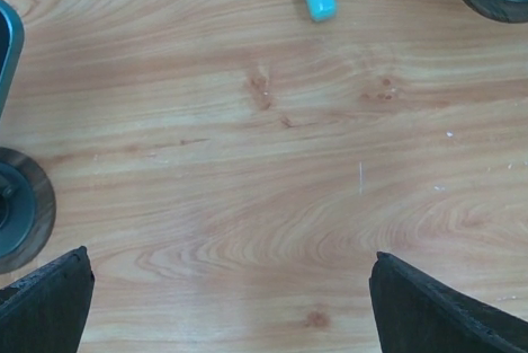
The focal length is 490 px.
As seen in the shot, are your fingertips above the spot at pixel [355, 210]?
No.
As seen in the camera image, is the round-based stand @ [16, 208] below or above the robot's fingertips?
In the camera image, the round-based stand @ [16, 208] is above the robot's fingertips.
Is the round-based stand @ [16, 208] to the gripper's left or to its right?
Pretty sure it's left.
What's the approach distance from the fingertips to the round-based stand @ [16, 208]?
Looks like 5.3 in.
